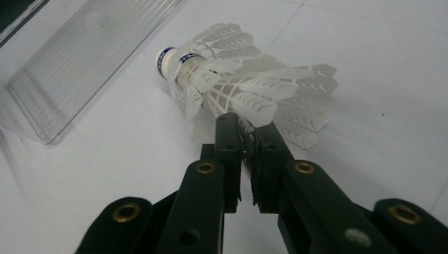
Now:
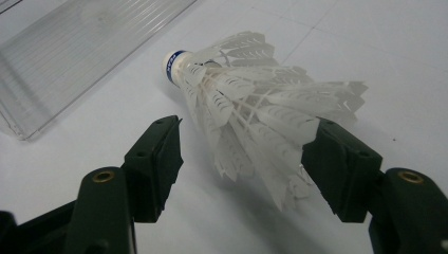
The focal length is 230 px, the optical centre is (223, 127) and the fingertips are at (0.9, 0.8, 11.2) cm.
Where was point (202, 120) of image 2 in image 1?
[185, 112]
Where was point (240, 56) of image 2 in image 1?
[223, 47]
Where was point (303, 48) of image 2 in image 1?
[291, 28]
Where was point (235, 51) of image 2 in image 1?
[218, 43]
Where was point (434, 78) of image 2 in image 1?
[433, 43]
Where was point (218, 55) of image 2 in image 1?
[203, 48]
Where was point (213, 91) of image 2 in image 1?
[191, 85]
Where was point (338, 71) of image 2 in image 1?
[327, 48]
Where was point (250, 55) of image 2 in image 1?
[233, 45]
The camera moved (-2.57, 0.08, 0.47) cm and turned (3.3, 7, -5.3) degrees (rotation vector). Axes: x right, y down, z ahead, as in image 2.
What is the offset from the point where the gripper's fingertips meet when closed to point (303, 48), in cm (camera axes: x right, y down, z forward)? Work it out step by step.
Match in image 1: (291, 28)
Lens distortion: small
Without the rotation = (291, 28) rotated by (-3.3, -7, 5.3) degrees = (268, 51)
Parallax in x = 268 − 303 = -35 px
Pixels from centre = 268 − 223 = 45 px
Depth = (focal length × move right − pixels from centre × move ahead) / parallax = (230 × (-2.57) − 45 × 0.47) / (-35) = (-591.1 − 21.15) / (-35) = -612.25 / (-35) = 17.5 cm
Right of the camera = (x − centre x) × depth / focal length = (303 − 223) × 17.5 / 230 = 6.1 cm
Down from the camera = (y − centre y) × depth / focal length = (48 − 127) × 17.5 / 230 = -6.0 cm
Offset = (right, down, depth) − fingertips = (6.1, -6.0, 17.5) − (0.9, 0.8, 11.2) = (5.2, -6.8, 6.3) cm
Would the fingertips close on that exact spot? no
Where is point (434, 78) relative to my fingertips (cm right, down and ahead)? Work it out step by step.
Match in image 1: (433, 43)
Lens distortion: small
Without the rotation = (433, 43) rotated by (-3.3, -7, 5.3) degrees = (389, 81)
Parallax in x = 389 − 434 = -45 px
Pixels from centre = 389 − 223 = 166 px
Depth = (focal length × move right − pixels from centre × move ahead) / parallax = (230 × (-2.57) − 166 × 0.47) / (-45) = (-591.1 − 78.02) / (-45) = -669.12 / (-45) = 14.9 cm
Right of the camera ≈ 13.9 cm
Down from the camera ≈ -3.2 cm
Offset = (right, down, depth) − fingertips = (13.9, -3.2, 14.9) − (0.9, 0.8, 11.2) = (13.0, -4.0, 3.7) cm
Would the fingertips close on that exact spot? no
